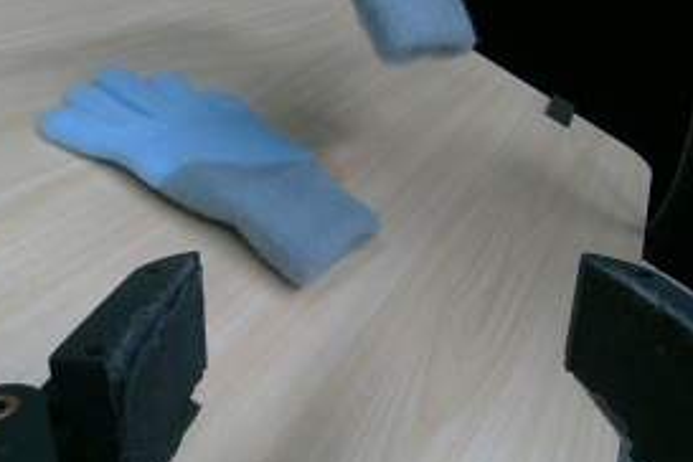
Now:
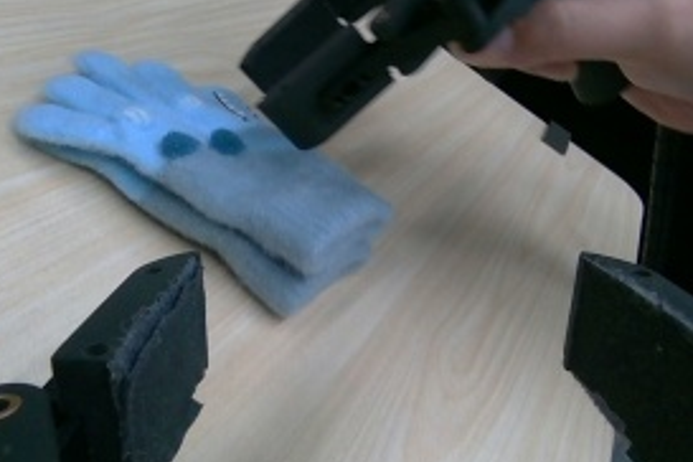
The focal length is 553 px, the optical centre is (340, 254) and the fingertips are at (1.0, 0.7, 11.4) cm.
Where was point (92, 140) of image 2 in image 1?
[112, 138]
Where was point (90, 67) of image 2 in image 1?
[106, 82]
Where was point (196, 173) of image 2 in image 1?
[209, 178]
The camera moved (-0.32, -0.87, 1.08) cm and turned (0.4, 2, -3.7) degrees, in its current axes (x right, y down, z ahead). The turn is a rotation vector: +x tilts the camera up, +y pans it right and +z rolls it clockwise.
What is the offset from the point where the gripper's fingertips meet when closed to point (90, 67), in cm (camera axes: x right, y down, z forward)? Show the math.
Same point in image 1: (106, 82)
Lens distortion: small
With the camera's turn undone = (106, 82) rotated by (-0.4, -2, 3.7) degrees = (95, 68)
Disparity in x = 95 - 90 = 5 px, too small to triangulate
Depth ≈ 22.2 cm
Right of the camera = (x - centre x) · depth / focal length = (90 - 340) · 22.2 / 553 = -10.0 cm
Down from the camera = (y - centre y) · depth / focal length = (67 - 254) · 22.2 / 553 = -7.5 cm
From the fingertips = (right, down, depth) - fingertips = (-10.0, -7.5, 22.2) - (1.0, 0.7, 11.4) = (-11.0, -8.2, 10.8) cm
If I closed now, would that point be between the fingertips? no
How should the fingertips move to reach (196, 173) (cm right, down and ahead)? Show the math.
Same point in image 1: (209, 178)
Lens distortion: small
With the camera's turn undone = (209, 178) rotated by (-0.4, -2, 3.7) degrees = (194, 172)
Disparity in x = 194 - 196 = -2 px, too small to triangulate
Depth ≈ 18.5 cm
Right of the camera = (x - centre x) · depth / focal length = (196 - 340) · 18.5 / 553 = -4.8 cm
Down from the camera = (y - centre y) · depth / focal length = (173 - 254) · 18.5 / 553 = -2.7 cm
From the fingertips = (right, down, depth) - fingertips = (-4.8, -2.7, 18.5) - (1.0, 0.7, 11.4) = (-5.8, -3.4, 7.1) cm
If I closed now, would that point be between the fingertips? no
